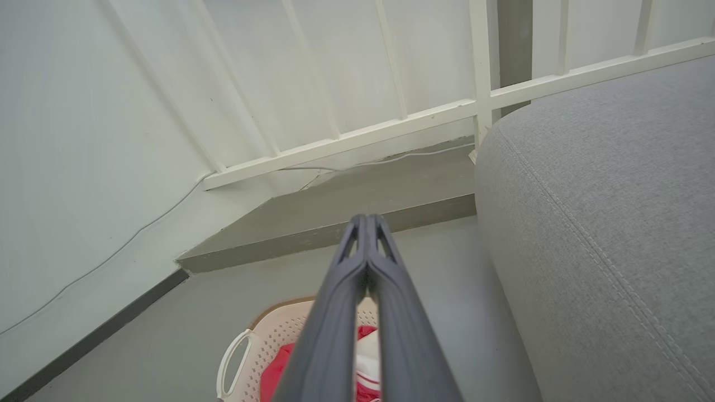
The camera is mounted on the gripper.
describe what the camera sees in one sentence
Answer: A gripper points over a grey floor toward a light plastic basket with red and white fabric in it, with a grey upholstered piece on the right and a white railing behind.
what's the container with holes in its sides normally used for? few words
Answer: Holding laundry or household items
Camera distance of the basket at column 262, row 340? Give it in centimeters. Answer in JSON.
Answer: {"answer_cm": 49.8}
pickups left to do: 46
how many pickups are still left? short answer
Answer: 46 pickups
For the spot at column 80, row 14 and the spot at column 651, row 250, whose distance to the camera is larger? Answer in JSON.
Answer: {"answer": "spot at column 80, row 14"}
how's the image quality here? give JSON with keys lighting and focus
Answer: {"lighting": "soft, fairly even indoor light", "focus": "slightly soft"}
